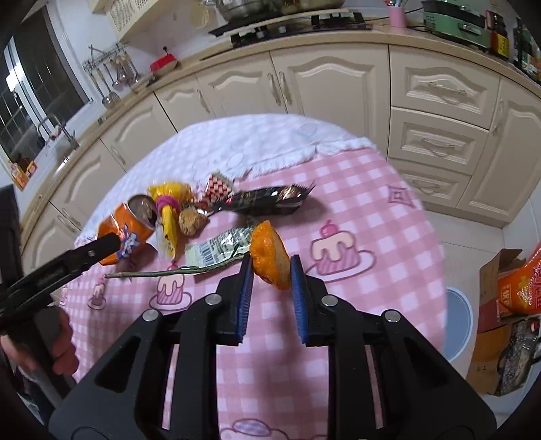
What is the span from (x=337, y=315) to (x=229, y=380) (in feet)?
0.35

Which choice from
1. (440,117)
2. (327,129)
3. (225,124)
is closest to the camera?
(327,129)

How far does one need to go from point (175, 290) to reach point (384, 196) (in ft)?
0.68

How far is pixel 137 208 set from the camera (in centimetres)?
19.3

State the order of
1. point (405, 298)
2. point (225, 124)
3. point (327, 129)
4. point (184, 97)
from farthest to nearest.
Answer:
point (184, 97) → point (225, 124) → point (327, 129) → point (405, 298)

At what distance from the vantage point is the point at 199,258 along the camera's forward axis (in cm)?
18.1

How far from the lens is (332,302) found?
0.08 m

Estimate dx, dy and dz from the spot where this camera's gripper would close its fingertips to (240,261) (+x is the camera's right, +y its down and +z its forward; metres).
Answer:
(-0.028, 0.008, 0.042)

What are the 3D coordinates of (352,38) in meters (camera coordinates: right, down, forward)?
(0.239, -0.504, 0.429)

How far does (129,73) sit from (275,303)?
1.94 metres

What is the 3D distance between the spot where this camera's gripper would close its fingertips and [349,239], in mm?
66

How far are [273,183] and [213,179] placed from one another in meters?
0.06

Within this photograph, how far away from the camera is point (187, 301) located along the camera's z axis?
0.521 ft

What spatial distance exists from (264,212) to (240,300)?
0.363 feet

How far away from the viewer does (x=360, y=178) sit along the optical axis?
0.19 meters

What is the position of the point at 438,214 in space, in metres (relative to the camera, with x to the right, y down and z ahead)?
(0.835, 0.031, 0.802)

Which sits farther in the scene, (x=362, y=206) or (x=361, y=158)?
(x=361, y=158)

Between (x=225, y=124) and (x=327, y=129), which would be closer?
(x=327, y=129)

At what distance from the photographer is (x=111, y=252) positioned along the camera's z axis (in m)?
0.14

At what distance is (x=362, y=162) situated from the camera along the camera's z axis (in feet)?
0.65

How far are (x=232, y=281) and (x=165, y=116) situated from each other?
52.14 inches

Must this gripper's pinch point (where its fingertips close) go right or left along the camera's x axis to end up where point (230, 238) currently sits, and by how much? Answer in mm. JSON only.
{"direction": "left", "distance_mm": 38}

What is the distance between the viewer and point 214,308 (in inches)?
2.87

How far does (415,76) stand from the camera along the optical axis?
1.402 ft

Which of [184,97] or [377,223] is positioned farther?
[184,97]

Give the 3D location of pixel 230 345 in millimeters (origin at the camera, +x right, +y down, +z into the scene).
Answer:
(-16, 52, 66)

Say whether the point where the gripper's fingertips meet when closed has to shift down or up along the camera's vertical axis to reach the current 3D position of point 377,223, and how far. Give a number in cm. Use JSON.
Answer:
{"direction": "up", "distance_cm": 2.4}
